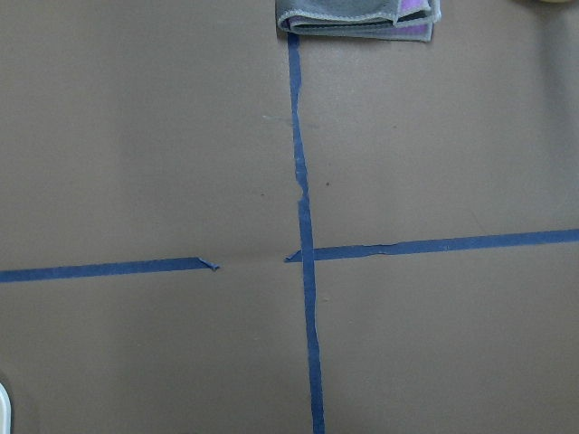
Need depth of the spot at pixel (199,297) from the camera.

0.343 metres.

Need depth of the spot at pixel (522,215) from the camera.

0.342 metres.

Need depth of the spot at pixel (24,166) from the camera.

0.354 metres.

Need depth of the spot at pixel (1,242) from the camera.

0.350 metres.

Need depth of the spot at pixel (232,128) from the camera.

0.353 metres.

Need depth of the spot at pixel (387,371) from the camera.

0.335 metres.

